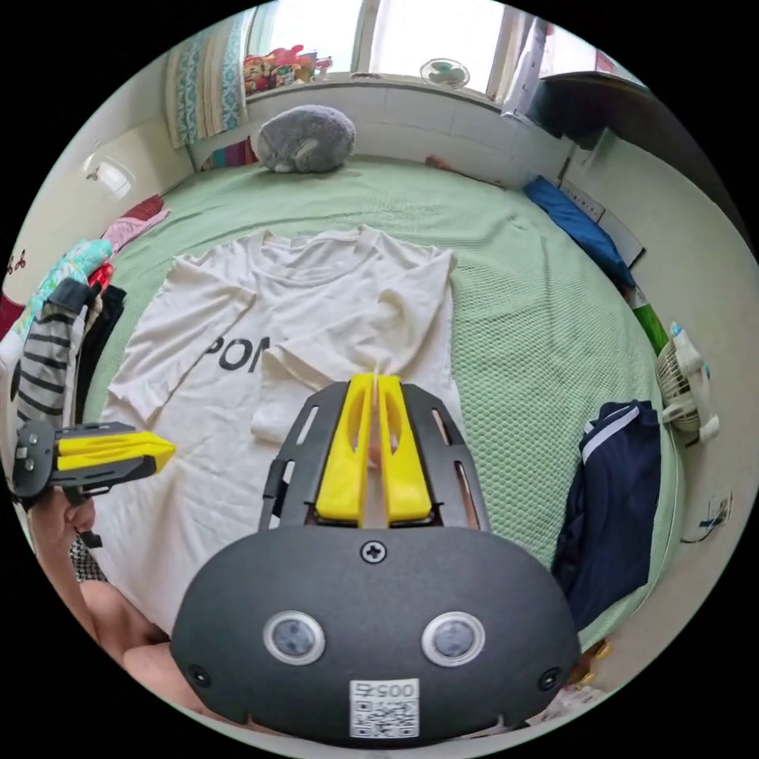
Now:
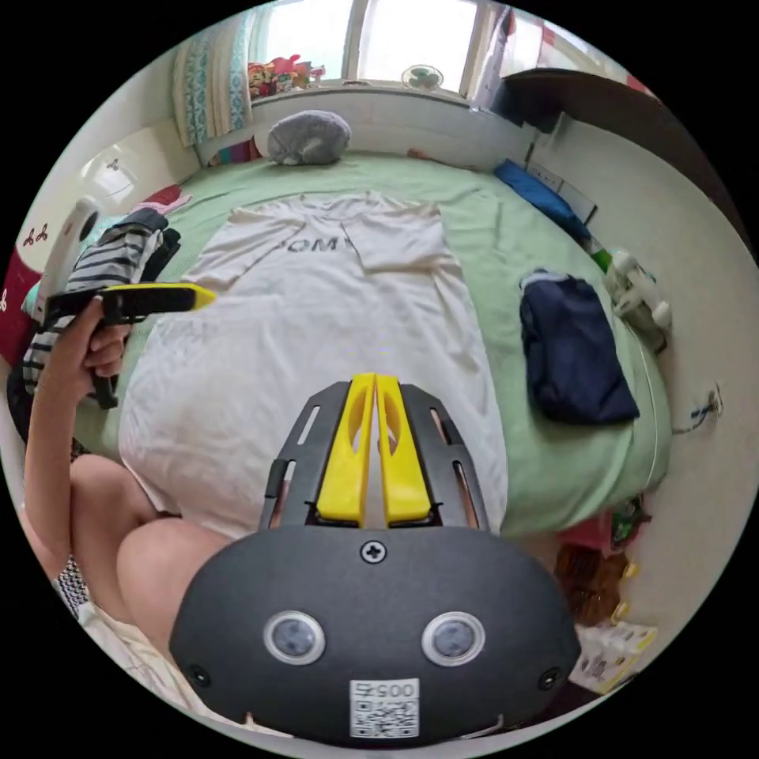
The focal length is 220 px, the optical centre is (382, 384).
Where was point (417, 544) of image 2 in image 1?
on the gripper
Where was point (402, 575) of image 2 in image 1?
on the gripper
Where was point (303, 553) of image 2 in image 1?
on the gripper
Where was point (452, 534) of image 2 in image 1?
on the gripper
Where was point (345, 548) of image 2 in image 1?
on the gripper
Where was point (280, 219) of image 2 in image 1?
[224, 286]
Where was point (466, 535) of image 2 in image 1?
on the gripper
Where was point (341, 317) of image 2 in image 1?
hidden
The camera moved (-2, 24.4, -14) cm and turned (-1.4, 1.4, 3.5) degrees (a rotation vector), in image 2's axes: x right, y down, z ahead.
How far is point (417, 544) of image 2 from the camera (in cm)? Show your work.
In image 1: it moves with the camera, so can't triangulate
Depth ≈ 4.6 cm
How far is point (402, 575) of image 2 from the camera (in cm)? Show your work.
In image 1: it moves with the camera, so can't triangulate
Depth ≈ 4.0 cm
